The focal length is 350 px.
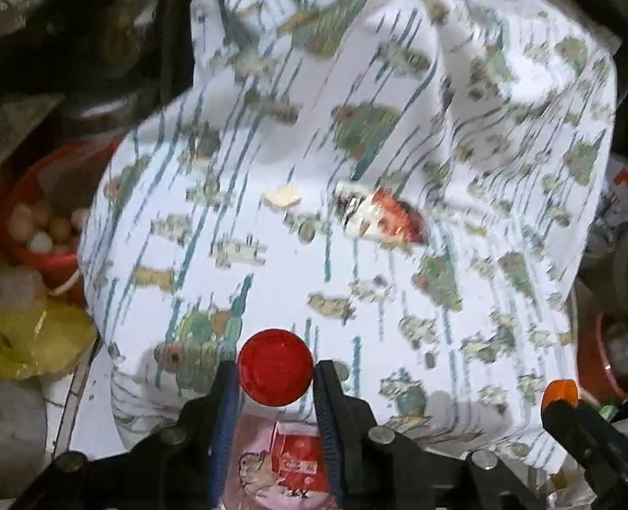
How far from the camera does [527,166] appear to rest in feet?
1.471

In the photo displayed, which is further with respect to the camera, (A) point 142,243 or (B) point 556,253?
(B) point 556,253

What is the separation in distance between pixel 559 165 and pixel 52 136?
82.3 cm

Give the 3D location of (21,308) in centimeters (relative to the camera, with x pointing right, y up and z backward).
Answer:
(-36.5, -6.1, -31.5)

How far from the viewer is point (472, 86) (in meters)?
0.305

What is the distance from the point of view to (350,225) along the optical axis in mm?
371

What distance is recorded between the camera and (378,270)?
0.349 meters

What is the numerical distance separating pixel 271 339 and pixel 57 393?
49.5 centimetres

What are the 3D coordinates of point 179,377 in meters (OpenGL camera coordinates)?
(-0.098, -0.090, -0.230)

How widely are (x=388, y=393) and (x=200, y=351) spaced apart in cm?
15.9

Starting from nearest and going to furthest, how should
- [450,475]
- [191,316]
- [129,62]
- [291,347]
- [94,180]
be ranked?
[450,475], [291,347], [191,316], [129,62], [94,180]

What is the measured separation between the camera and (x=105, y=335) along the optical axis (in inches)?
9.22

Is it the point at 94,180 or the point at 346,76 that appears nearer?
the point at 346,76

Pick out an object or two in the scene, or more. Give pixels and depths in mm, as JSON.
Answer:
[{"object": "red packet", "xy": [299, 460], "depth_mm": 472}, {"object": "red bottle cap", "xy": [274, 373], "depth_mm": 129}, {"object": "red snack wrapper", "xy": [386, 212], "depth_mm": 378}, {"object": "white patterned cloth", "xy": [392, 183], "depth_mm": 414}, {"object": "yellow bag", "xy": [31, 341], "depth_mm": 300}, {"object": "small pale scrap", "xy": [282, 196], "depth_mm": 364}]

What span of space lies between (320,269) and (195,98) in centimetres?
20.0

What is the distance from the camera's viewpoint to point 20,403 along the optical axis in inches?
12.87

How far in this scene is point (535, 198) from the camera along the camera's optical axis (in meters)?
0.480

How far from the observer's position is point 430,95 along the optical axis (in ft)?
0.996
